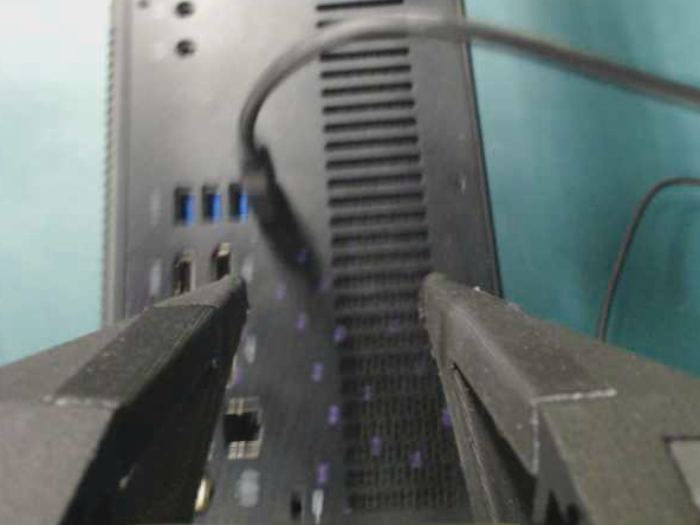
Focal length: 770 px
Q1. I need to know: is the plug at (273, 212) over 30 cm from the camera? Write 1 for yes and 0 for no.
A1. 0

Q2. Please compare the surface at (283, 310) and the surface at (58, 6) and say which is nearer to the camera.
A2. the surface at (283, 310)

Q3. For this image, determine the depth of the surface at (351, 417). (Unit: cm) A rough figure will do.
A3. approximately 21 cm

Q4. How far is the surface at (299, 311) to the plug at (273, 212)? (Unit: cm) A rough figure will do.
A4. approximately 3 cm

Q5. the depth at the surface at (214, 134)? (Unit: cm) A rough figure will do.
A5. approximately 24 cm

